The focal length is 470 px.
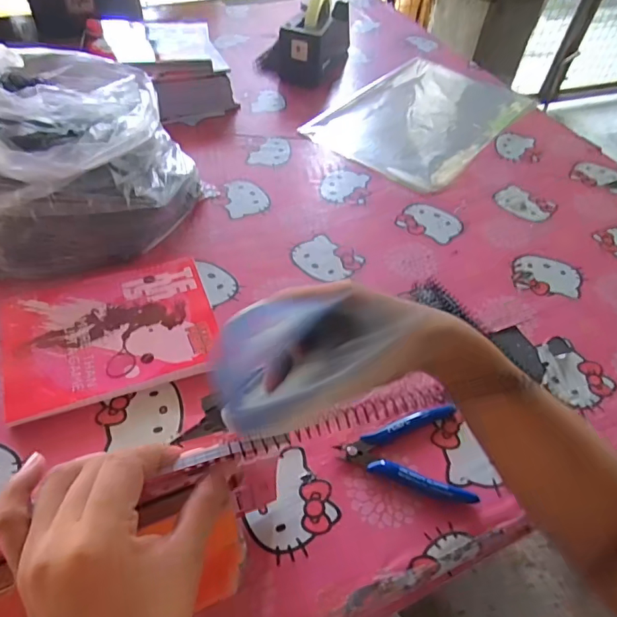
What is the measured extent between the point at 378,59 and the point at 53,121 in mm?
748

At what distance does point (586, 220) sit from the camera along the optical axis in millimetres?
662

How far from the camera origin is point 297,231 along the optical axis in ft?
2.009

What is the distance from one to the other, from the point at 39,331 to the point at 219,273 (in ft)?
0.635

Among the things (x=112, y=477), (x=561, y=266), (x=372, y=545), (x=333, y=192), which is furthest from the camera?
(x=333, y=192)

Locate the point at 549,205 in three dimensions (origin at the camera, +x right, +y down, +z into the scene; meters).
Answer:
(0.347, -0.149, 0.679)

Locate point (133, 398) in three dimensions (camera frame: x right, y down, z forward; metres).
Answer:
(-0.165, 0.084, 0.443)

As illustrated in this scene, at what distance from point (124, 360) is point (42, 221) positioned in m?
0.183

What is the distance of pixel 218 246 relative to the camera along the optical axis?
0.583m

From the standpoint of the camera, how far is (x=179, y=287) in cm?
51.1

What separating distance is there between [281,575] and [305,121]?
67.2 cm

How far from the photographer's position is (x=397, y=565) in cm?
36.5

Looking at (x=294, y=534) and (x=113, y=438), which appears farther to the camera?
(x=113, y=438)

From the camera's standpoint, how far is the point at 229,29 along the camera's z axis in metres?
1.024

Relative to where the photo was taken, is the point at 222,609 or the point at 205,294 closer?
the point at 222,609

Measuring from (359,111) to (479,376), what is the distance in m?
0.626

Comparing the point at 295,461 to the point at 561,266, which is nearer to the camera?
the point at 295,461

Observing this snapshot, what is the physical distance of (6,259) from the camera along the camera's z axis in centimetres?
51.0

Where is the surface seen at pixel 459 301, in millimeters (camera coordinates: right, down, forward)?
(173, -8, 542)

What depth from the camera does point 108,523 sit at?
20.0 cm

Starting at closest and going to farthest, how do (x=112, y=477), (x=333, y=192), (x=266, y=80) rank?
(x=112, y=477) < (x=333, y=192) < (x=266, y=80)

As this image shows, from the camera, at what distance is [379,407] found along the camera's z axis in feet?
1.598

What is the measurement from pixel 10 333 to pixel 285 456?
0.290m
